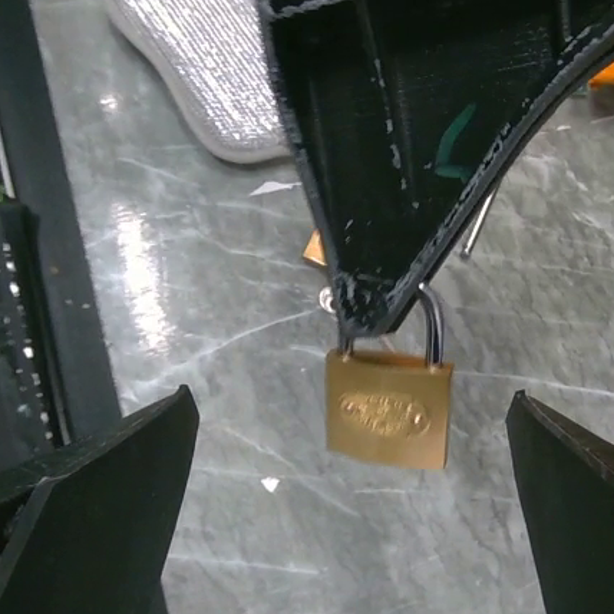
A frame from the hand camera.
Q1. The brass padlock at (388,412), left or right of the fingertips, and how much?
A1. right by 0.011 m

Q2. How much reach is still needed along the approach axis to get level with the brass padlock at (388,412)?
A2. 0.005 m

